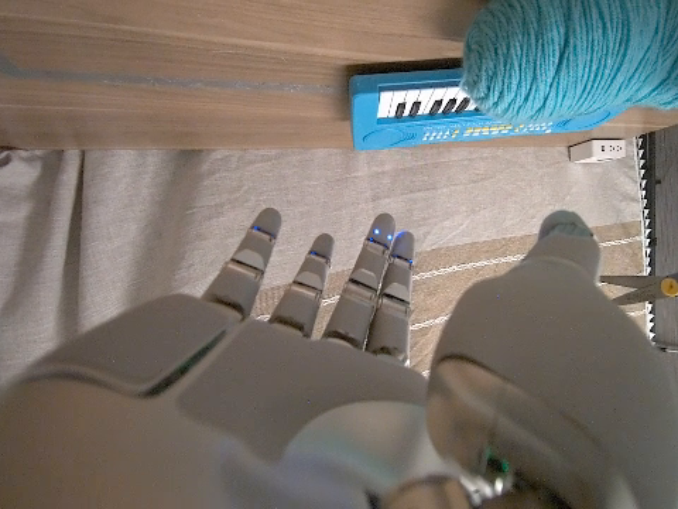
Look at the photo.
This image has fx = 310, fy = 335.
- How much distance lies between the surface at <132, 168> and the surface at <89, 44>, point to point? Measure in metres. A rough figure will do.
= 0.34
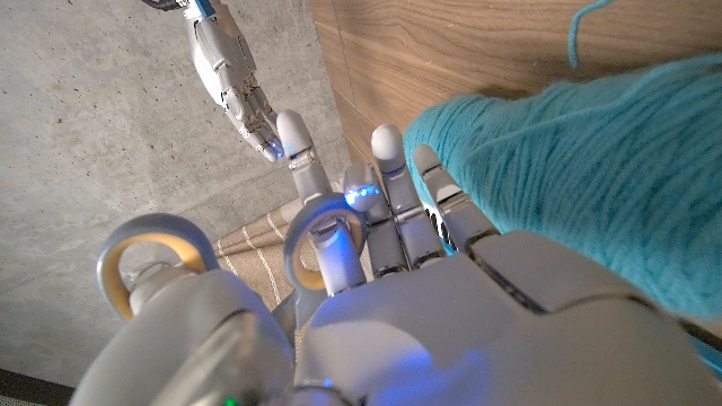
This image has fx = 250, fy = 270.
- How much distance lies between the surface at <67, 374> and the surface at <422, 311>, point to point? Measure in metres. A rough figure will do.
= 1.79
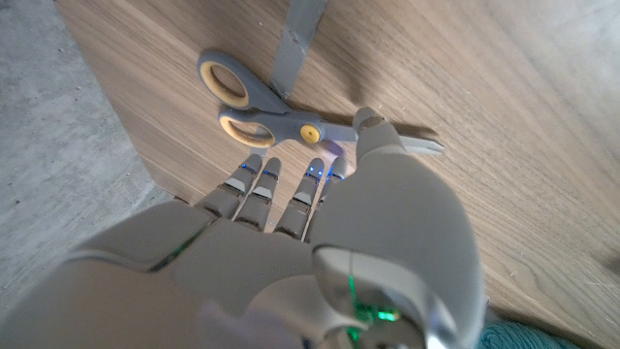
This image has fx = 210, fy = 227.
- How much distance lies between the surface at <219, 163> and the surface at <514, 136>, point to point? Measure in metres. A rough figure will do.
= 0.32
